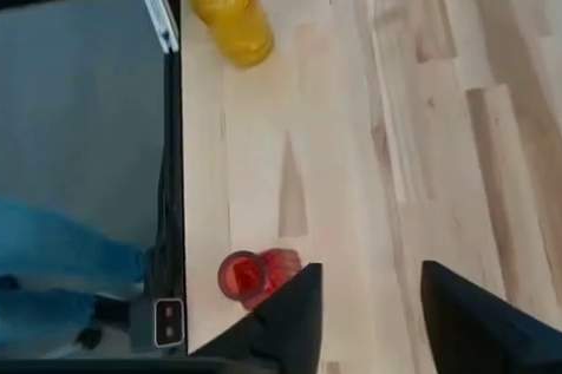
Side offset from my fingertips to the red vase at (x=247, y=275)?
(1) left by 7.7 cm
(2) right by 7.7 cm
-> 1
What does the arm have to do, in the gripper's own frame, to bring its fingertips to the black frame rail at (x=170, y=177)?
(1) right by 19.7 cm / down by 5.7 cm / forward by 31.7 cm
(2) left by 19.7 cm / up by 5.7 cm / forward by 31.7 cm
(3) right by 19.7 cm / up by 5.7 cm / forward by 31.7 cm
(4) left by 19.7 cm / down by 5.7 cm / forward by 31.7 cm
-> 4
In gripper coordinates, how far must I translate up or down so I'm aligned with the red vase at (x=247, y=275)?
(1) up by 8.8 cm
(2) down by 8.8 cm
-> 2
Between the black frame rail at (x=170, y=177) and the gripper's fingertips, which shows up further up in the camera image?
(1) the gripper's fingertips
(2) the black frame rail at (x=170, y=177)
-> 2
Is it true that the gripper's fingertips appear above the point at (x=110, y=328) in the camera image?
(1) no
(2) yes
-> 2
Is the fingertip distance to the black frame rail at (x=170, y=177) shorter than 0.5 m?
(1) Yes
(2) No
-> 1
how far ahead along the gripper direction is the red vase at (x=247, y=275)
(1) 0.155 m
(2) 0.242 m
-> 1
